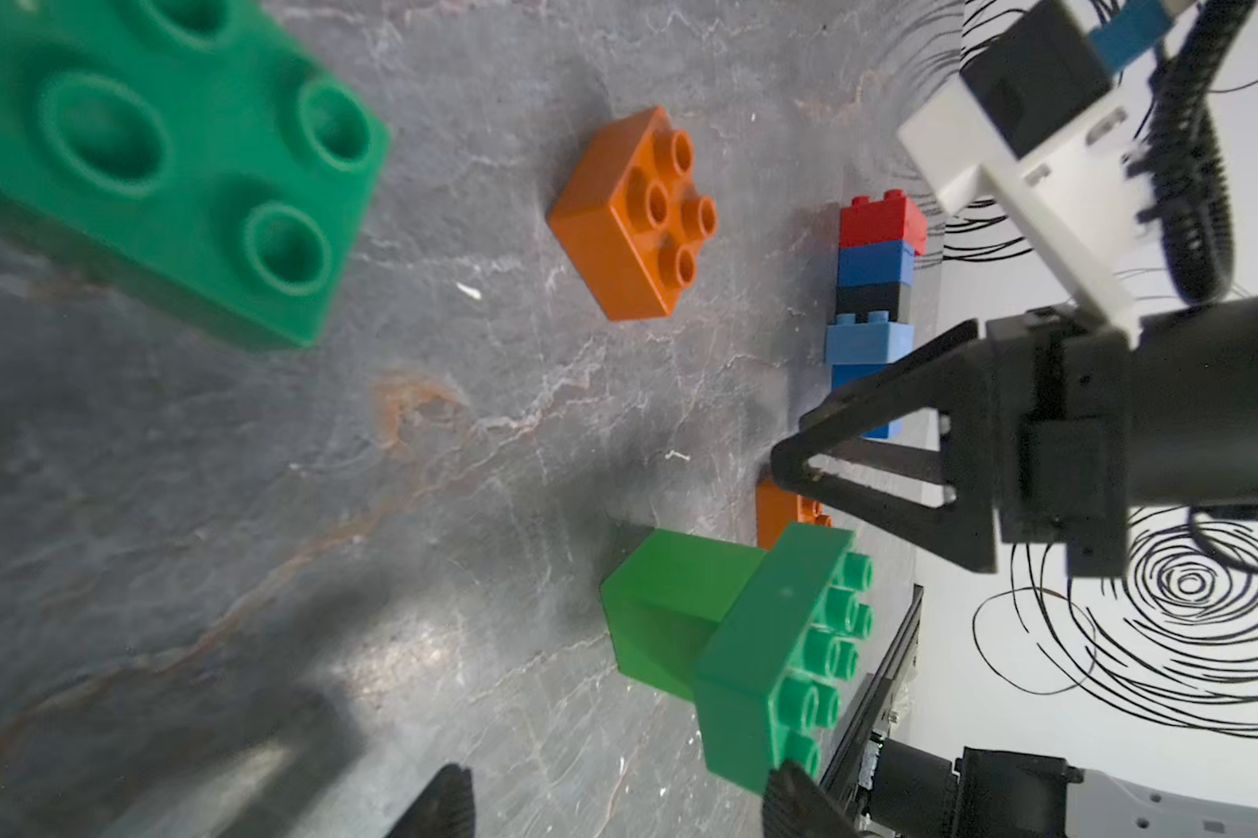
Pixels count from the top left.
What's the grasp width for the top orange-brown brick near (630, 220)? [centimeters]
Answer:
Around 3.6 cm.
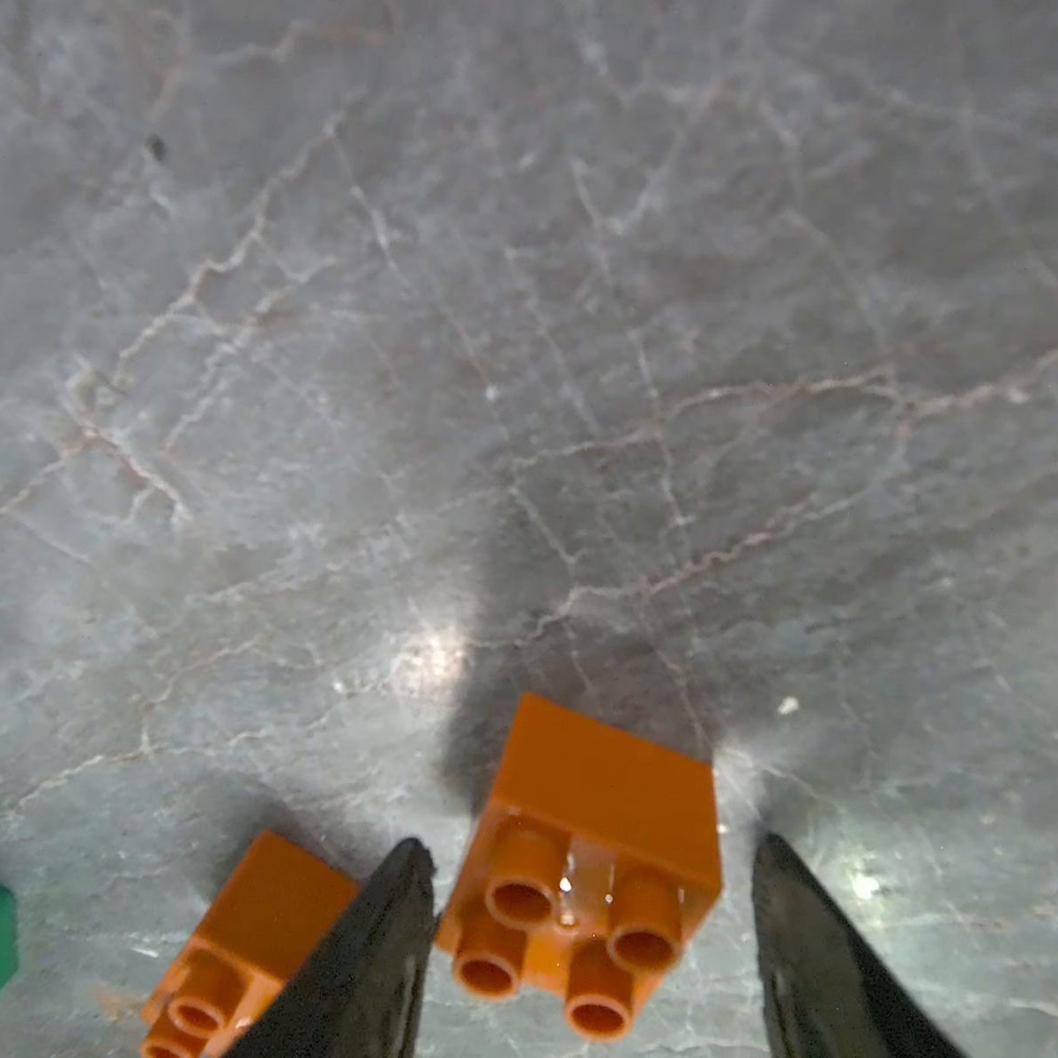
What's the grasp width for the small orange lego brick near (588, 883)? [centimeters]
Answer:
Around 3.2 cm.
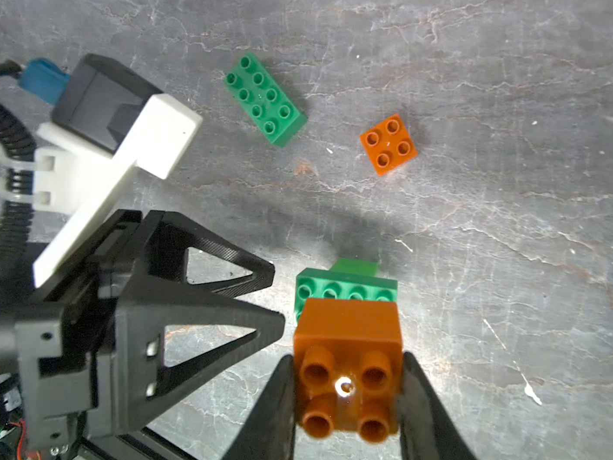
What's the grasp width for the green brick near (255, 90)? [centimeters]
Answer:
Around 3.1 cm.
